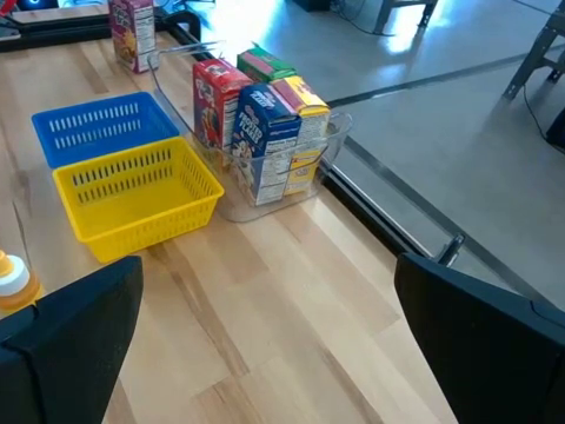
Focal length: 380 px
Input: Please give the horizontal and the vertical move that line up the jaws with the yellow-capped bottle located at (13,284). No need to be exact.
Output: left 0.17 metres, down 0.09 metres
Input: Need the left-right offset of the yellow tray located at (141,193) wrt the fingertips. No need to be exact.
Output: left 0.13 metres
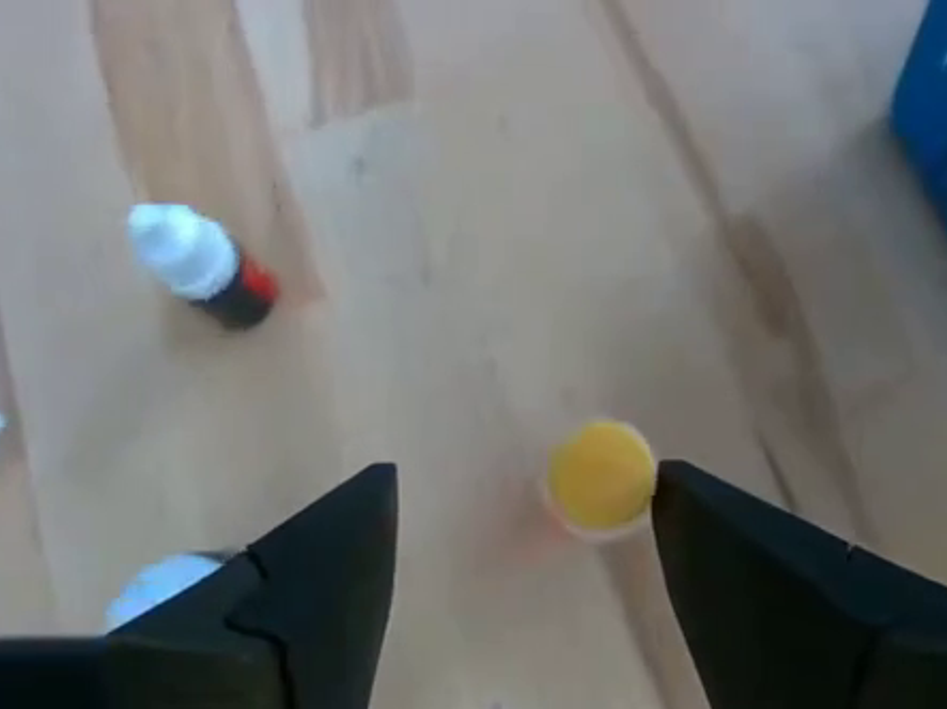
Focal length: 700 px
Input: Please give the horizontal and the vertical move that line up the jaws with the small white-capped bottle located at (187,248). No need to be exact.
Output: left 0.07 metres, up 0.03 metres
